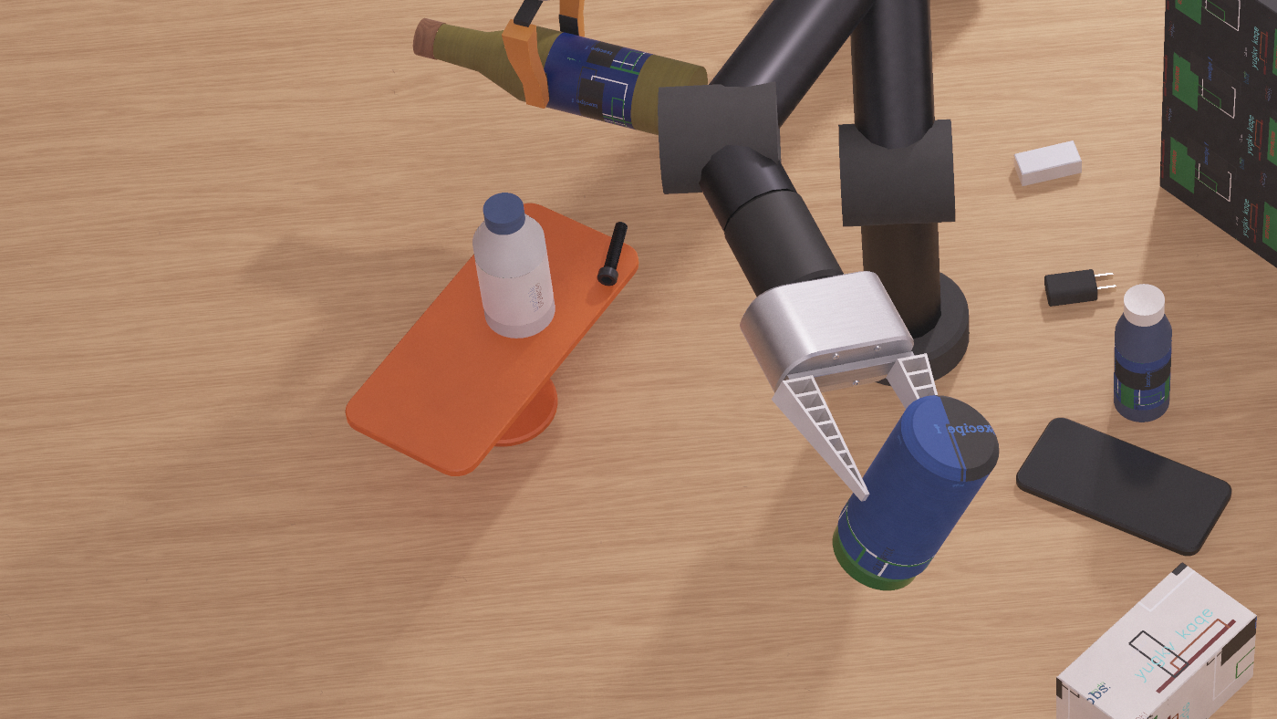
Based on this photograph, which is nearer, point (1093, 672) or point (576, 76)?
point (1093, 672)

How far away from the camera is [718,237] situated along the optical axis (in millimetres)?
3240

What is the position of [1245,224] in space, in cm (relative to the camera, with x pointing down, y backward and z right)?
(-10.5, -317.1, 47.0)

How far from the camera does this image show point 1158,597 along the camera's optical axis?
2.90 metres

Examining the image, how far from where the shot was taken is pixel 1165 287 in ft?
10.41

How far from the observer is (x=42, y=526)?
3.11 m

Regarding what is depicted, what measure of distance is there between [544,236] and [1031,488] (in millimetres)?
409

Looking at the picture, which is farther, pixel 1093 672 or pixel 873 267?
pixel 873 267

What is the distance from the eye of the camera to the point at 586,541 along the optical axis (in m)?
3.06

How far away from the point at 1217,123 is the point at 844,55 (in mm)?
366

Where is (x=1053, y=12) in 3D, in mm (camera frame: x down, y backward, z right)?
(-285, -3362, 341)

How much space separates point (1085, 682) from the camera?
2.86 metres

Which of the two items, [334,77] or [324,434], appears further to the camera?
[334,77]

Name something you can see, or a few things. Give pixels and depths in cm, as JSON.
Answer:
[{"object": "phone", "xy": [1124, 486], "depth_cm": 304.7}, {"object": "charger", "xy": [1075, 286], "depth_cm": 315.9}]

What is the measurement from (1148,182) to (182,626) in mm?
839

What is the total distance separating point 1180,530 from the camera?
3.02 metres

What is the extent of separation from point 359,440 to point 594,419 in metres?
0.18

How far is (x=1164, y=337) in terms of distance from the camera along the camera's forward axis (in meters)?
3.03
